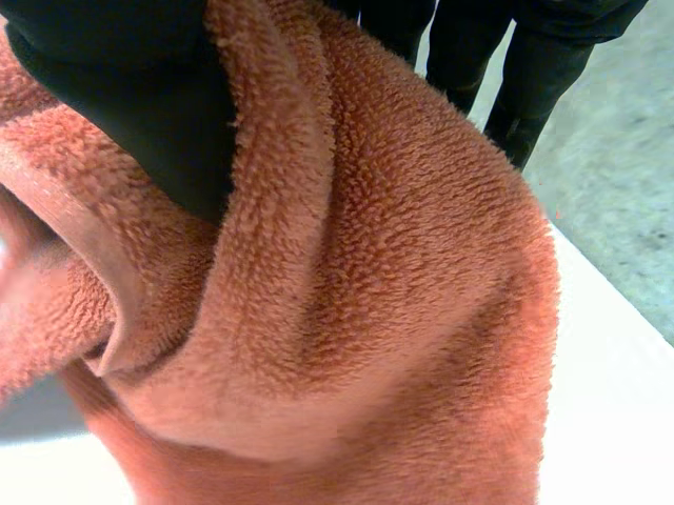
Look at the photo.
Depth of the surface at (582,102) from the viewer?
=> Close to 52.2 cm.
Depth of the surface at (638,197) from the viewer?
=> Close to 48.6 cm.
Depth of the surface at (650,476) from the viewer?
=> Close to 33.9 cm.
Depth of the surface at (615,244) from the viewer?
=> Close to 51.0 cm.
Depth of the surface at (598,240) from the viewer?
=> Close to 52.4 cm.
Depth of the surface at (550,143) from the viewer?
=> Close to 55.9 cm.
